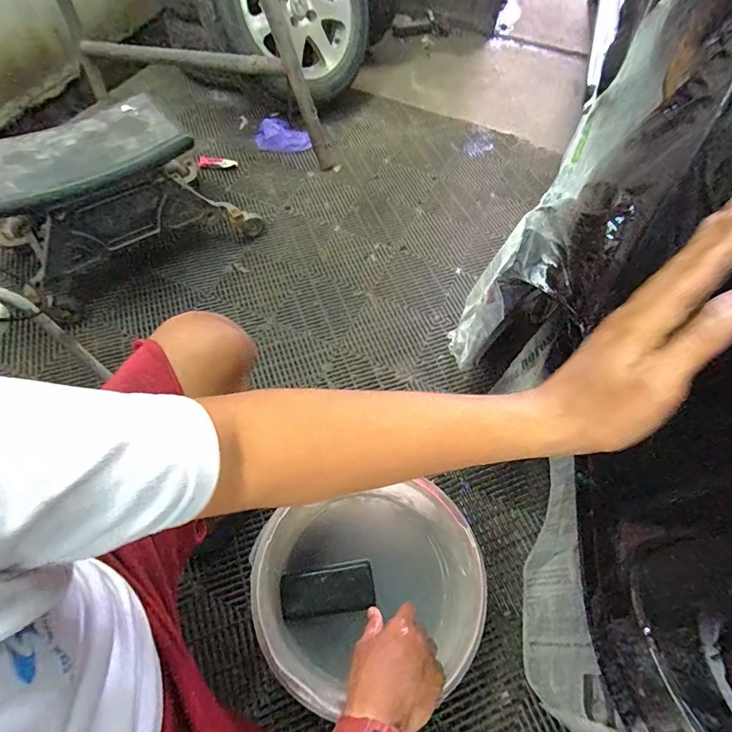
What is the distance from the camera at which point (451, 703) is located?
2.349 feet

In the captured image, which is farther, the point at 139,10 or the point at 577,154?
the point at 139,10

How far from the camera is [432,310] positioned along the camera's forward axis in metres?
1.152

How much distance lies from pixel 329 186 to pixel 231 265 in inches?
18.36

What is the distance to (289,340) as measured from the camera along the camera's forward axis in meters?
1.071

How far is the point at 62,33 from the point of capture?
1.506 m

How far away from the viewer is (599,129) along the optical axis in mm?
694

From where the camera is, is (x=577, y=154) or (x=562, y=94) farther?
(x=562, y=94)

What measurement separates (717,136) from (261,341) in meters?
0.916

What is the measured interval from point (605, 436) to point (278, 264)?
1.079 metres

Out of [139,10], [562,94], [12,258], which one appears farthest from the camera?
[562,94]

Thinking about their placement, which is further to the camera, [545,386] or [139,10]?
[139,10]

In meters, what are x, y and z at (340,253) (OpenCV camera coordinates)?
(-0.076, -0.337, 1.251)

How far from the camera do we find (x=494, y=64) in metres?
1.786

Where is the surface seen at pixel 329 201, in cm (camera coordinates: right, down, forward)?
(-11.9, -54.2, 137.0)

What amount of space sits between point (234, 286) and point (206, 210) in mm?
214

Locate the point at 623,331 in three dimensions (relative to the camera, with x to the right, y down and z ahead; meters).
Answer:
(0.164, -0.022, 0.264)

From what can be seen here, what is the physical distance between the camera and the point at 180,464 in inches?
10.03

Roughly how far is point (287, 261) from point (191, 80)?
876mm

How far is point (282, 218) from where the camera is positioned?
1.309 m

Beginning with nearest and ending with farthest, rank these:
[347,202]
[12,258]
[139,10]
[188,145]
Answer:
1. [188,145]
2. [12,258]
3. [347,202]
4. [139,10]

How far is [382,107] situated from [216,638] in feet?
5.774

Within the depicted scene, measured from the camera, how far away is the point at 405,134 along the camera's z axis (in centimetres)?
158.9
